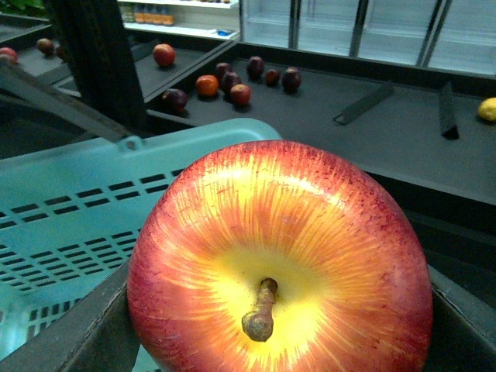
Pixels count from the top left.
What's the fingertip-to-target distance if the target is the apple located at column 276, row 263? 3.4 cm
